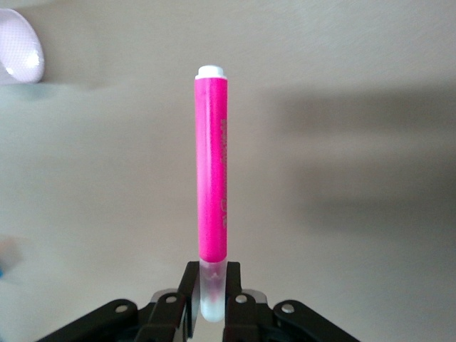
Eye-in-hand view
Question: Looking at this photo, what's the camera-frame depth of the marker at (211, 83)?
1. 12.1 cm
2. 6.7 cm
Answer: 1. 12.1 cm

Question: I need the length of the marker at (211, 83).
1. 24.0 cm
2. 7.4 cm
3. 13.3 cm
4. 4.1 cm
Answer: 3. 13.3 cm

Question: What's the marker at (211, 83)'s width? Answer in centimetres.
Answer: 1.4 cm

